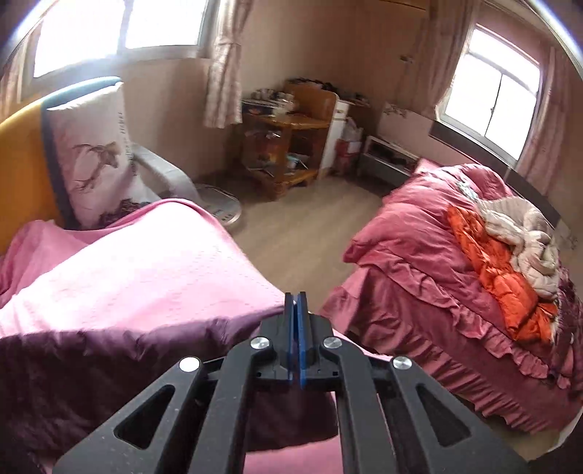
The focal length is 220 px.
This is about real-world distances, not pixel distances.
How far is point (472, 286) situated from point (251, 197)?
1.342 meters

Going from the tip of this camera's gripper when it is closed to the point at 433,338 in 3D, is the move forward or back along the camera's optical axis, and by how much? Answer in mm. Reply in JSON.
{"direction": "forward", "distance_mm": 312}

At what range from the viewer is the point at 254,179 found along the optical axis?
168.5 centimetres

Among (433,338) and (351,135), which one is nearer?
(433,338)

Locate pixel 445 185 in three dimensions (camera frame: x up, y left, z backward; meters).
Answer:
(0.268, -0.695, -0.815)

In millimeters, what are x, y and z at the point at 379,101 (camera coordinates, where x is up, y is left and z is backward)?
(1512, -929, -1896)

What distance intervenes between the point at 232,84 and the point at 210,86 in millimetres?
136

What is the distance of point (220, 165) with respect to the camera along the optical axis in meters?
1.499

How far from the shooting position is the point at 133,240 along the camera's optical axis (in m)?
0.324

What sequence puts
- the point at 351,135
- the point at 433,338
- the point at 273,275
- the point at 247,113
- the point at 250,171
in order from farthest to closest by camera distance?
the point at 351,135 → the point at 250,171 → the point at 247,113 → the point at 273,275 → the point at 433,338

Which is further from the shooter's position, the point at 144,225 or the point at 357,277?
the point at 357,277

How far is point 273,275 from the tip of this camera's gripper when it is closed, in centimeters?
89.8

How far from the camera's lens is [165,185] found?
1.872 ft

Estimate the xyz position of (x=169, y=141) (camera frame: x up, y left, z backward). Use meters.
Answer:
(0.612, 0.721, -1.087)

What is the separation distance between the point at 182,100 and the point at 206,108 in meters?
0.166

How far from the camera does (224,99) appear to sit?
40.61 inches

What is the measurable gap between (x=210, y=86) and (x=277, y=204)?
887 mm

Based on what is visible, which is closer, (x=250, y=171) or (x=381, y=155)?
(x=250, y=171)

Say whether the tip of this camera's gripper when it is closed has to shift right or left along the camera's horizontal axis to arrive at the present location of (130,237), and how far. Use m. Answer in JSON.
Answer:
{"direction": "left", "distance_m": 0.292}

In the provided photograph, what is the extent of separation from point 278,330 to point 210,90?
1.382 m

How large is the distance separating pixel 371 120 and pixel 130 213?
2.355 meters

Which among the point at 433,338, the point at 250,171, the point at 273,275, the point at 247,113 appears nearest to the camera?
the point at 433,338

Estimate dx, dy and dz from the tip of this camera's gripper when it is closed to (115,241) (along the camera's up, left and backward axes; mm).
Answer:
(42, 319, -184)

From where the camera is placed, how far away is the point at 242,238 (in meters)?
1.158

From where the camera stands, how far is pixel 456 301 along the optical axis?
0.431 meters

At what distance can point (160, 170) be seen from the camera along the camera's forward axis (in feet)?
1.962

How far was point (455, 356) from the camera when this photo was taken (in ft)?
1.282
